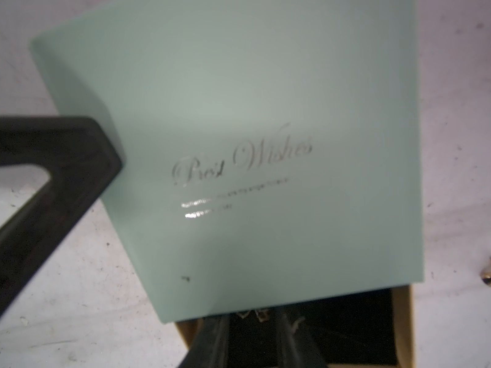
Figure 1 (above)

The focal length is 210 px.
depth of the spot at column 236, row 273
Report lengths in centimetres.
Approximately 6.9 centimeters.

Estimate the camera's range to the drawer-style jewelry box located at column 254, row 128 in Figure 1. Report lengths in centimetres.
Around 5.9 centimeters.

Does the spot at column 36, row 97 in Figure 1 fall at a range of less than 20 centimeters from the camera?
Yes

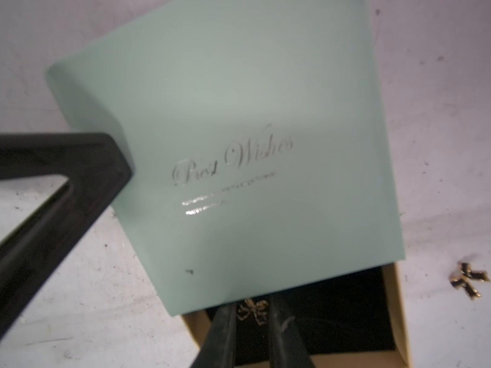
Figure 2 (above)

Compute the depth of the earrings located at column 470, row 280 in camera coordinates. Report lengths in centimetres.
10.4 centimeters.

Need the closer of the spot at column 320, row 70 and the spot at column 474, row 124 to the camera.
The spot at column 320, row 70 is closest.

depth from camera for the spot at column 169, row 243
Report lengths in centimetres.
About 7.8 centimeters.

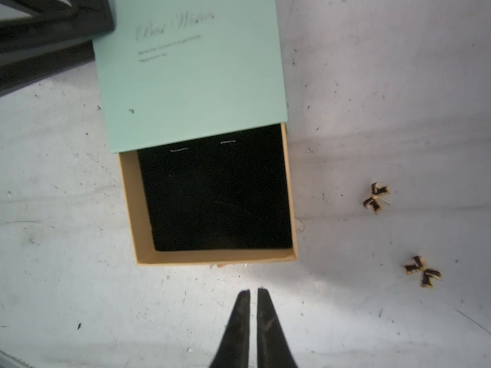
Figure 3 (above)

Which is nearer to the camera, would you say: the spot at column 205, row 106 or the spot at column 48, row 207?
That's the spot at column 205, row 106.

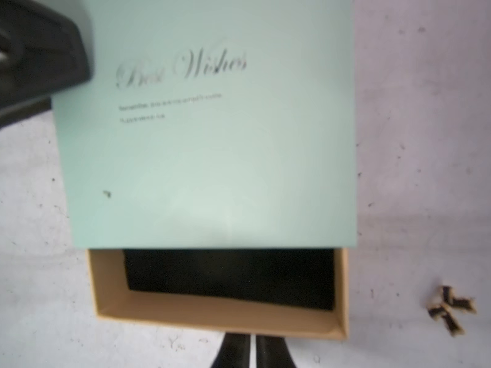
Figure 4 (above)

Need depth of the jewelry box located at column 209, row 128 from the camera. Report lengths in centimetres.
6.5 centimeters, roughly.

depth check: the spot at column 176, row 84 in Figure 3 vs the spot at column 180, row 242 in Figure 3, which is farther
Probably the spot at column 180, row 242 in Figure 3.

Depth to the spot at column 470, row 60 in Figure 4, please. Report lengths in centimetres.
That's 7.3 centimeters.

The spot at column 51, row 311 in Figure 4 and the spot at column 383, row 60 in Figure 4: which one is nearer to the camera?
The closer one is the spot at column 383, row 60 in Figure 4.

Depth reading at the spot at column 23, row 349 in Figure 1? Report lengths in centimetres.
I'd say 15.1 centimeters.

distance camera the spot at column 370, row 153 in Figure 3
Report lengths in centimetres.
The depth is 11.3 centimeters.

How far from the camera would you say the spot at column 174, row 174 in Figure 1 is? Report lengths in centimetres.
Roughly 6.4 centimeters.

